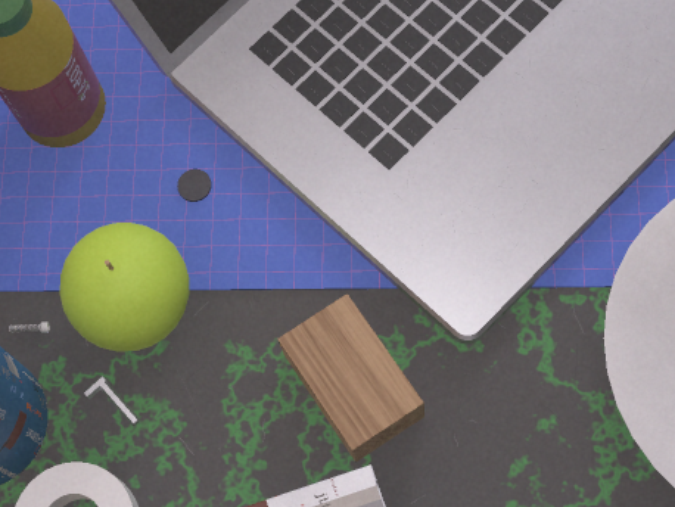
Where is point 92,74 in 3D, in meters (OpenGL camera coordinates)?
(-0.138, 0.101, -0.732)

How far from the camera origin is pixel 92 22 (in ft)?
2.562

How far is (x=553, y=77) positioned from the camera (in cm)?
73.6

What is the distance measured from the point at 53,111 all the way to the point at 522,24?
26.6cm

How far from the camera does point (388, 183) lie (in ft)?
2.370

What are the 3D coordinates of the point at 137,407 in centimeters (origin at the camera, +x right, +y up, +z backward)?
(-10.8, -8.3, -70.5)

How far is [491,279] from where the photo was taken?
701 mm

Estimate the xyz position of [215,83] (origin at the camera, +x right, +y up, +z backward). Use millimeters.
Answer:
(-70, 97, -749)

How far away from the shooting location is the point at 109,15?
782 mm

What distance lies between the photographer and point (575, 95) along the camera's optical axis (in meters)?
0.732

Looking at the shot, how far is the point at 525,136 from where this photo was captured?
2.382 feet

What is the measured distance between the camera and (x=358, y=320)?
67.7cm

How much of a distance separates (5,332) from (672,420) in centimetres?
35.9

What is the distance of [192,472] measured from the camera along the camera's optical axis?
0.692 meters
